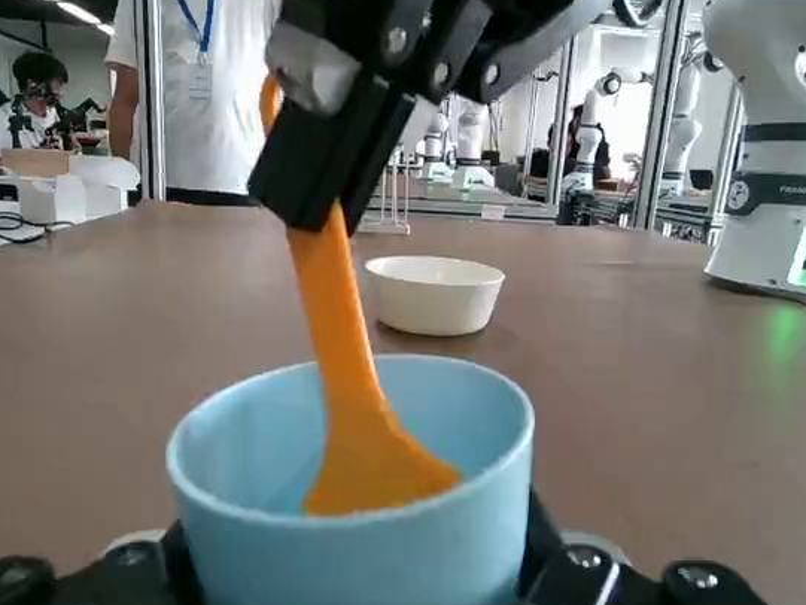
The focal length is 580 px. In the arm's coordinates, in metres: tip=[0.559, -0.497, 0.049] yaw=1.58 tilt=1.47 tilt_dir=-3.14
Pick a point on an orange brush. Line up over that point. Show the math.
Orange brush: at (346, 368)
Going straight down, the gripper lands at: (375, 487)
Offset right in the image ≈ -0.007 m
Offset up in the image ≈ -0.018 m (as if seen from straight overhead; perspective puts the point's pixel above the landing spot)
Image right, in the arm's axes = (cos(yaw), sin(yaw)) = (cos(1.58), sin(1.58)) = (-0.009, 1.000)
Image up, in the arm's axes = (-sin(yaw), cos(yaw)) = (-1.000, -0.009)
Move = offset right * image right + offset up * image up = -0.007 * (-0.009, 1.000) + (-0.018) * (-1.000, -0.009) = (0.018, -0.007) m
New position = tip + move = (0.559, -0.497) + (0.018, -0.007) = (0.577, -0.504) m
Distance to move = sqrt(0.018^2 + (-0.007)^2) = 0.019 m
Already lined up (within 0.02 m)? 0.019 < 0.02, so yes
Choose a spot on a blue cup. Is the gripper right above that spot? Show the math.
Blue cup: at (352, 532)
Going straight down, the gripper lands at: (375, 487)
Offset right in the image ≈ -0.001 m
Offset up in the image ≈ -0.066 m
Image right, in the arm's axes = (cos(yaw), sin(yaw)) = (cos(1.58), sin(1.58)) = (-0.009, 1.000)
Image up, in the arm's axes = (-sin(yaw), cos(yaw)) = (-1.000, -0.009)
Move = offset right * image right + offset up * image up = -0.001 * (-0.009, 1.000) + (-0.066) * (-1.000, -0.009) = (0.066, 0.000) m
New position = tip + move = (0.559, -0.497) + (0.066, 0.000) = (0.625, -0.497) m
Distance to move = sqrt(0.066^2 + 0.000^2) = 0.066 m
Lined up (within 0.02 m)? 0.066 >= 0.02, so no
